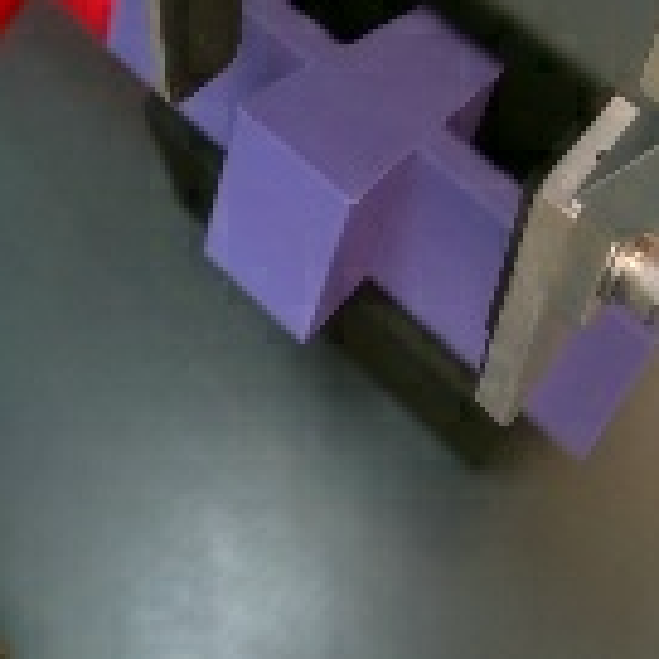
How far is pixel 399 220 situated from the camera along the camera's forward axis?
0.191m

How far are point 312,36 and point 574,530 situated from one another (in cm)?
13.4

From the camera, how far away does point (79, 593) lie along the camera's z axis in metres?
0.233

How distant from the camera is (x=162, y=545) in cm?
23.6

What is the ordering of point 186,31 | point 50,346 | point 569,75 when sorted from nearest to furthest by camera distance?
point 186,31 → point 569,75 → point 50,346

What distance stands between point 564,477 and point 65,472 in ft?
0.519

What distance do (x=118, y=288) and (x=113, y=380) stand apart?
2.4 cm

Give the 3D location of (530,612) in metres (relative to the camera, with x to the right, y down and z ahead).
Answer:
(0.060, 0.064, 0.228)

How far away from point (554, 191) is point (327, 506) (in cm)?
14.3

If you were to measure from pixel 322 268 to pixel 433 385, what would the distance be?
55 mm

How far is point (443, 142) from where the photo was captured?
18.9 centimetres

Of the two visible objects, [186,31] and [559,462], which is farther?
[559,462]

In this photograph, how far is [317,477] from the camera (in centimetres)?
23.9

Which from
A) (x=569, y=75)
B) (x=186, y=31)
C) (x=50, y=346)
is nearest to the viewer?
(x=186, y=31)

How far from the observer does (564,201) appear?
11.0 centimetres

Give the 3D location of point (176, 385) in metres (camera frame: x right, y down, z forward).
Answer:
(-0.050, 0.014, 0.248)

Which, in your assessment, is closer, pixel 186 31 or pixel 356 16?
pixel 186 31

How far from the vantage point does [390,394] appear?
24.2 centimetres

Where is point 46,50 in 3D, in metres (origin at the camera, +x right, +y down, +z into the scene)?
(-0.106, -0.078, 0.279)

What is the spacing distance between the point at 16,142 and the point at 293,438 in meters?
0.131

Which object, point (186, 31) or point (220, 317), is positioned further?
point (220, 317)

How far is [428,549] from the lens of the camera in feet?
0.766

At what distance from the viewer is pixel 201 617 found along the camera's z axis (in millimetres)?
230
